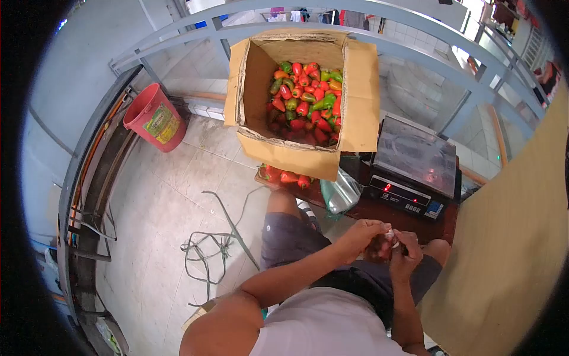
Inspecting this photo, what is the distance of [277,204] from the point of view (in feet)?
1.878

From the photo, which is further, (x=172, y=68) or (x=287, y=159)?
(x=172, y=68)

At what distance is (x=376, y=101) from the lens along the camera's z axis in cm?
41.3

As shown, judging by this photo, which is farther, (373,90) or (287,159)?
(287,159)

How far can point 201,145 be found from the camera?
1407 millimetres

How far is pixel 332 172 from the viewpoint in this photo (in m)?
0.478

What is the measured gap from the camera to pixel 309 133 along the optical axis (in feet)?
2.167

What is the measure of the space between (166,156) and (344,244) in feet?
6.127

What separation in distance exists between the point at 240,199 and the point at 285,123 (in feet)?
2.279

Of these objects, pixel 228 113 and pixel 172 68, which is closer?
pixel 228 113

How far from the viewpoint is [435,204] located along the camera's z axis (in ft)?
1.724

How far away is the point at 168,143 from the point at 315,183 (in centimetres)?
154.3

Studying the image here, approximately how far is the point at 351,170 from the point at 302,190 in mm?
202

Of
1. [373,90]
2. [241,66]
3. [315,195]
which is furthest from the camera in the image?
[315,195]

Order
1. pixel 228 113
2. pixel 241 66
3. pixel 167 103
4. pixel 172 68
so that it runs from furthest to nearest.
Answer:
pixel 172 68 → pixel 167 103 → pixel 228 113 → pixel 241 66

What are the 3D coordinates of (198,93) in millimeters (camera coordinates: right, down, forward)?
(-934, -673, 1357)

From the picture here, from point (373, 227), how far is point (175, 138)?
1.766 metres

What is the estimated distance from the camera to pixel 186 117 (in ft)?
5.458

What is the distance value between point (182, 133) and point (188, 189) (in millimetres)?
601

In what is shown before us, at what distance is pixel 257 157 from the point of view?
21.41 inches

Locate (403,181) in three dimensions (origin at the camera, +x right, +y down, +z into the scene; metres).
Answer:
(0.346, 0.043, 0.552)

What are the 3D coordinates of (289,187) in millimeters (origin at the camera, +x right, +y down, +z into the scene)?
(-45, 71, 665)

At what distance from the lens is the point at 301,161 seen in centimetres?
48.1
